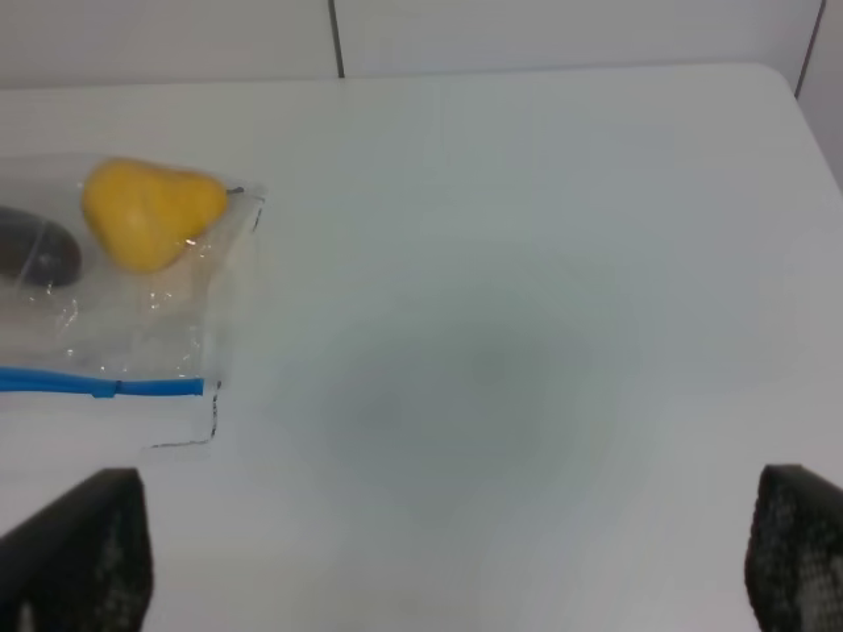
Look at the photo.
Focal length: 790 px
What distance lies between the pear at (148, 210) and the tips of the gripper?
A. 27.7 cm
B. 41.8 cm
C. 63.0 cm
B. 41.8 cm

